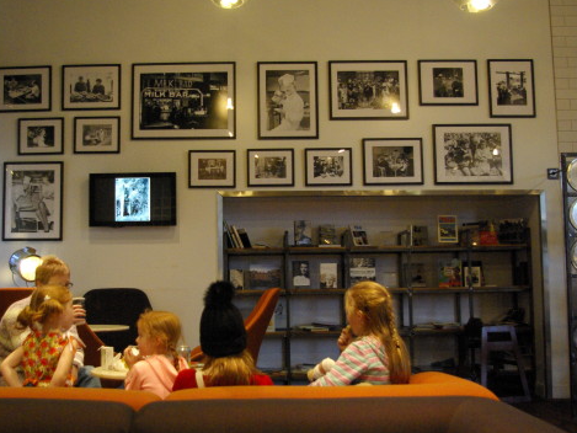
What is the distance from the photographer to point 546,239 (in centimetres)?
610

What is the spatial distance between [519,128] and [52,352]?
5187mm

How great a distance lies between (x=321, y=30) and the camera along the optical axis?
6194 mm

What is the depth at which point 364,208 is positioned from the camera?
6.42 metres

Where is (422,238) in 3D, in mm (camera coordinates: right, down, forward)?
(1358, 220, 6243)

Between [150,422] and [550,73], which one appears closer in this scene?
[150,422]

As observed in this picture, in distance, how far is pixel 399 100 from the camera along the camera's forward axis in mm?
6158

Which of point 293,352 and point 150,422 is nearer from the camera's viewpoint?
point 150,422

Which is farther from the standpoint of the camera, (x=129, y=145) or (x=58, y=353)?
(x=129, y=145)

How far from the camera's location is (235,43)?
6.09m

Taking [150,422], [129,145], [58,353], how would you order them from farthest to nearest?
[129,145] > [58,353] > [150,422]

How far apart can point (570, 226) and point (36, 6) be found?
556cm

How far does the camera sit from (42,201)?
575 cm

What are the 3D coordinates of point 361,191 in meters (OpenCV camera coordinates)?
(0.71, -0.25, 5.97)

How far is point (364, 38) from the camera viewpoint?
245 inches

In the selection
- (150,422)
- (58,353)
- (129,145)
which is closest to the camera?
(150,422)

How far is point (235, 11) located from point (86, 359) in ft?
12.3

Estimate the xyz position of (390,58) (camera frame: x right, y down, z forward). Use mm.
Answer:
(1030, -1606, 6214)

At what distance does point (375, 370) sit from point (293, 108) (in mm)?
4112

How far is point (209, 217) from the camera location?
19.2ft

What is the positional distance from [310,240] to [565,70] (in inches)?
122

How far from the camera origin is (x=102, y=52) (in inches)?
236

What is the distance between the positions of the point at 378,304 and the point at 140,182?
3.91 metres
